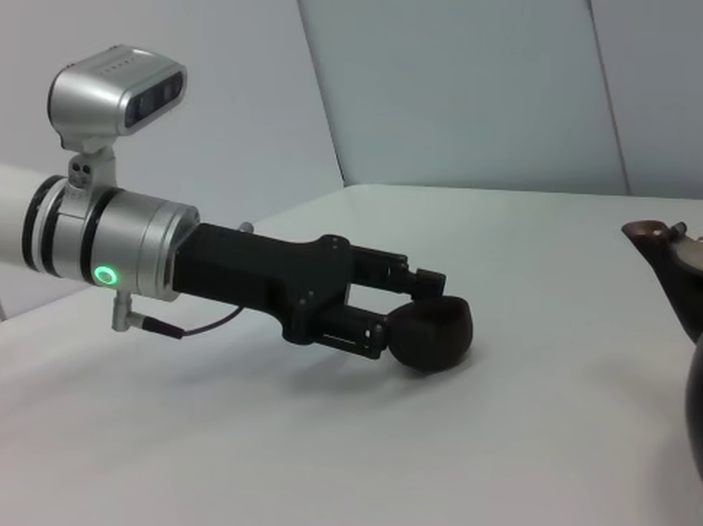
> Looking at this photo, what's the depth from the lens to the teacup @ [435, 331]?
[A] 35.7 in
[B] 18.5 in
B
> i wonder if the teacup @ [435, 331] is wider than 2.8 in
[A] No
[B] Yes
A
